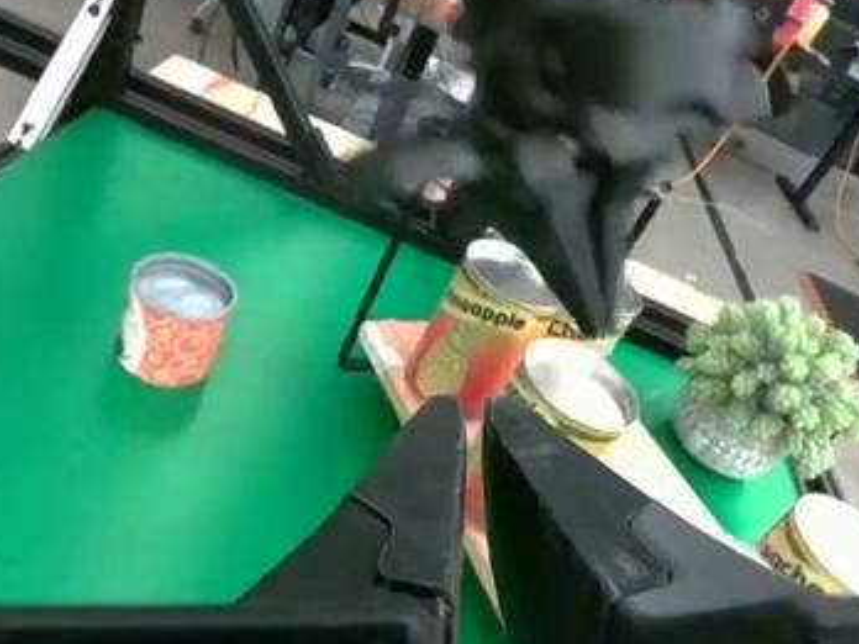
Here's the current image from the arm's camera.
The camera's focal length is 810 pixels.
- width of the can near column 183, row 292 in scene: 5.7 cm
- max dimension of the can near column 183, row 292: 8.2 cm
